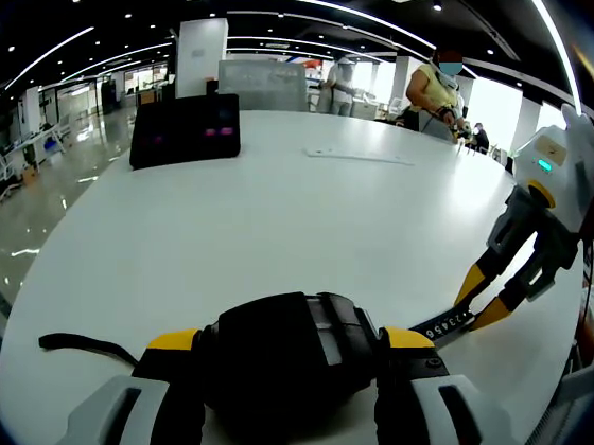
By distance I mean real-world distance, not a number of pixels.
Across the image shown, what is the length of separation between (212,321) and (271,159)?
0.341m

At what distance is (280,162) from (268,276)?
0.274m

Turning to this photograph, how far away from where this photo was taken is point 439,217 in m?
0.325

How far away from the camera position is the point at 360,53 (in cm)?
501.3

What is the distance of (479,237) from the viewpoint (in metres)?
0.293

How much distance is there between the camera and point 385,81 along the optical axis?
16.603 feet

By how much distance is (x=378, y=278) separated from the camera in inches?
8.23

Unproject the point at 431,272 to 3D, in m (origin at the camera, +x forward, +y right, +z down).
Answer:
(0.219, 0.153, 0.056)

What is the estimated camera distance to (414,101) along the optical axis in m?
1.220

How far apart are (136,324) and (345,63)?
10.335ft

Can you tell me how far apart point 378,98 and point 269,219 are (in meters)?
6.381

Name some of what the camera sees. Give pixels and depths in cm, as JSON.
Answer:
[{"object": "blade", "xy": [447, 325], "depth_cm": 15.1}, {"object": "case", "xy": [282, 362], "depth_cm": 6.6}]

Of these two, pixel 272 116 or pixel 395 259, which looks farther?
pixel 272 116

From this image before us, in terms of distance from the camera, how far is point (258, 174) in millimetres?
365

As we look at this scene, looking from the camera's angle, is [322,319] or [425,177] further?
[425,177]

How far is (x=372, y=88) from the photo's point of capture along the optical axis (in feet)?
17.305

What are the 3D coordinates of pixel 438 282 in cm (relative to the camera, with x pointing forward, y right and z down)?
(20.8, 15.8, 6.5)

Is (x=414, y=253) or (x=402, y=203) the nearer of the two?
(x=414, y=253)
